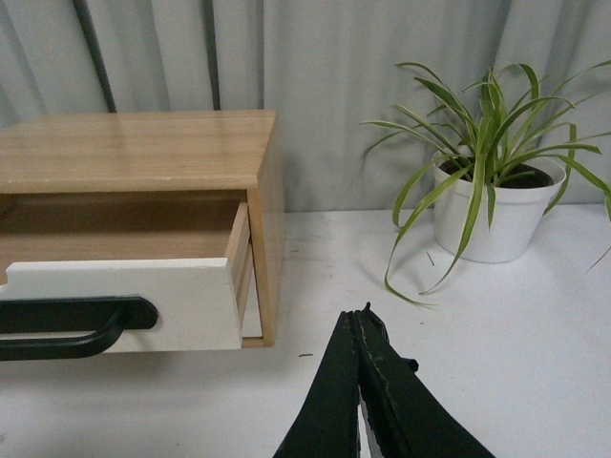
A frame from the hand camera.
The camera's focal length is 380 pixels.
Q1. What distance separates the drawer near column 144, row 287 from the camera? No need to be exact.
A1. approximately 0.24 m

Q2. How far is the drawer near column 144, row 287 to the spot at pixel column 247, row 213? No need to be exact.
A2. approximately 0.12 m

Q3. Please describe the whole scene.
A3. A small wooden cabinet with a white-fronted drawer and a black handle stands on the left of a white surface. A leafy green plant in a white pot sits at the back right, in front of a pale grey curtain. The dark tip of a gripper reaches in from the bottom of the picture.

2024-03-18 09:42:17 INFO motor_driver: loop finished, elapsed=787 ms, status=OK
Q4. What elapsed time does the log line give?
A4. 787 ms

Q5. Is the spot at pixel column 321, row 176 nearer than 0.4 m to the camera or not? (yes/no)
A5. no

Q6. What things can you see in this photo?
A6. There is a wooden cabinet with a pulled-out drawer, a potted plant, a white tabletop, a grey curtain and a black gripper.

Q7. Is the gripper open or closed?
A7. The gripper looks closed, or very nearly so, with its dark fingers meeting at the tip.

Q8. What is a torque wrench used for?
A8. It is used to tighten a bolt or nut to a chosen amount of turning force.

